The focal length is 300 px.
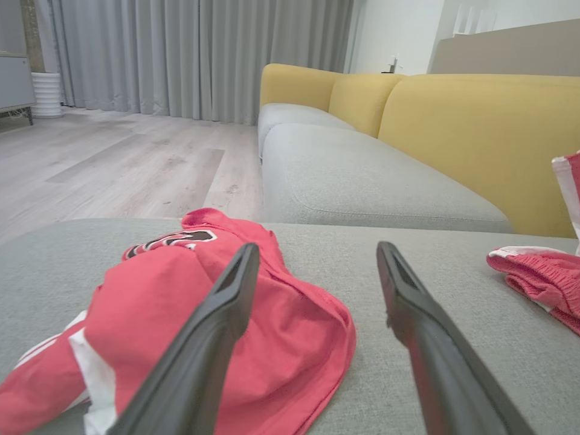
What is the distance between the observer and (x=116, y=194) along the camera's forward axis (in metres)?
1.38

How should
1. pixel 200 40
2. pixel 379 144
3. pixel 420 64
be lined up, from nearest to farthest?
pixel 379 144 < pixel 420 64 < pixel 200 40

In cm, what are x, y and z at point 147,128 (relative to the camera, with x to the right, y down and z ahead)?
(-124.2, -78.0, 271.8)

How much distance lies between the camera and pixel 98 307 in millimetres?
164

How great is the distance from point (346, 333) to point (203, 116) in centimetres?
368.0

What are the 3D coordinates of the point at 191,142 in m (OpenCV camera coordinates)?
(-0.763, -0.590, 2.418)

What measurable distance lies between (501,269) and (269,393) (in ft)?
0.94

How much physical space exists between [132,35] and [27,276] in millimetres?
3654

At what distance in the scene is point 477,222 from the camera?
25.41 inches

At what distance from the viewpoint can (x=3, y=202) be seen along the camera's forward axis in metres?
1.20

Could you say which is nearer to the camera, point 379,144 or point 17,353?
point 17,353

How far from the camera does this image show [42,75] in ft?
8.23

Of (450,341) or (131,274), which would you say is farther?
(131,274)

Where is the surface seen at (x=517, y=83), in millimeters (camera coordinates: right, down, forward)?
(647, -386, 781)

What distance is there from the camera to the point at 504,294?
286 millimetres

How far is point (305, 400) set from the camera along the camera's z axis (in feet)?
0.56

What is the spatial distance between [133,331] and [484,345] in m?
0.25

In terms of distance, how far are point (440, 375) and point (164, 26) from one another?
3852 millimetres

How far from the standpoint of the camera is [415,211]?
24.46 inches

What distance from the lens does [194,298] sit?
17.3 centimetres

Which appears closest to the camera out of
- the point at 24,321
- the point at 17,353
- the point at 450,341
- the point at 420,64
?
the point at 450,341

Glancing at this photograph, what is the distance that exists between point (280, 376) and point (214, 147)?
7.680 feet

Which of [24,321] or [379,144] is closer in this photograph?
[24,321]
